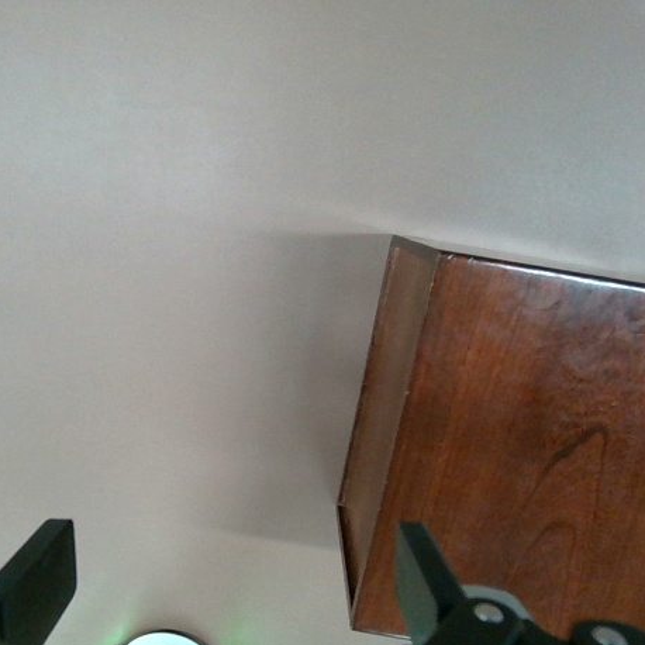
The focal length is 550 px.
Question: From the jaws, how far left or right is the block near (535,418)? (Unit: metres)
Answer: 0.222 metres to the right

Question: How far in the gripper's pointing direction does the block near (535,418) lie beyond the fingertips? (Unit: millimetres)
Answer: 268 millimetres

